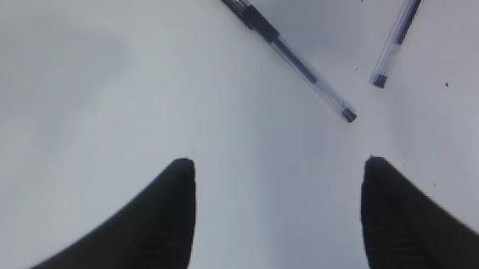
I'm teleoperating. How do I nudge the gripper in its own frame to get to the pen located at x=250, y=15?

left by 1.9cm; up by 0.7cm; forward by 19.3cm

